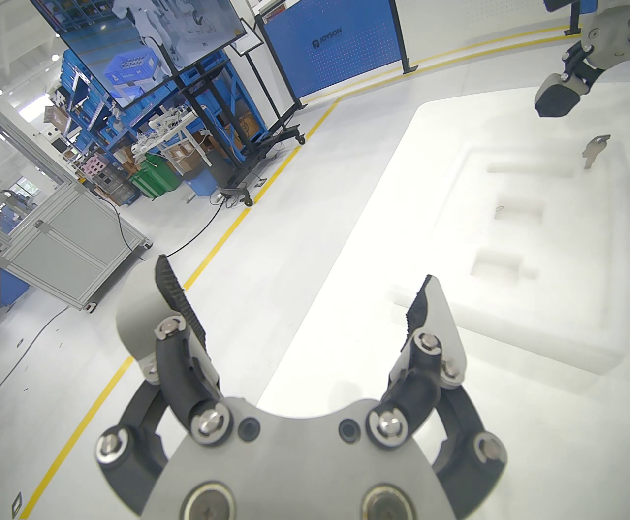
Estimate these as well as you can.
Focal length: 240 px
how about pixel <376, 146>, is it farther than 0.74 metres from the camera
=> yes
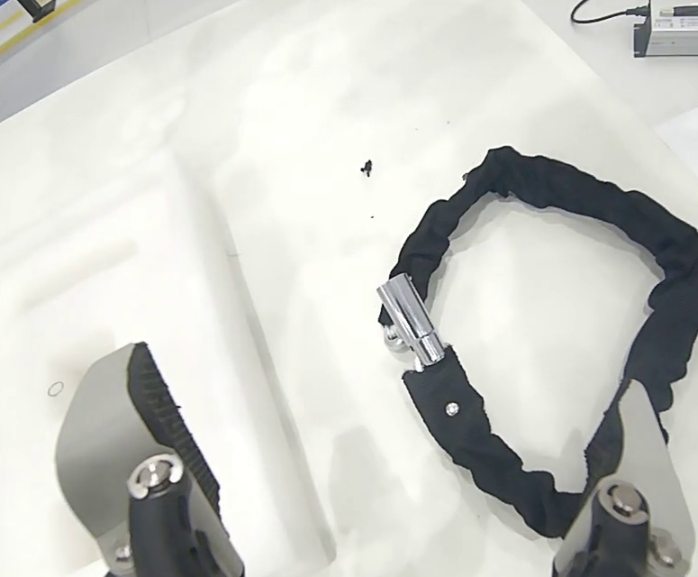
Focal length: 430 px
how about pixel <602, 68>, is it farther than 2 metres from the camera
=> no
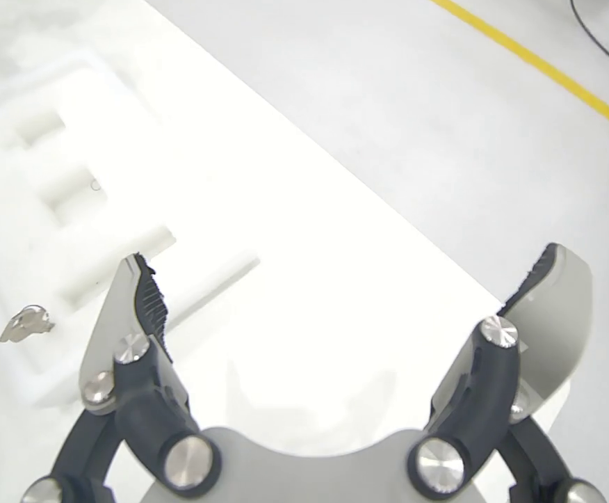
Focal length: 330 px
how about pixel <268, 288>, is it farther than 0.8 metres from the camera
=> no
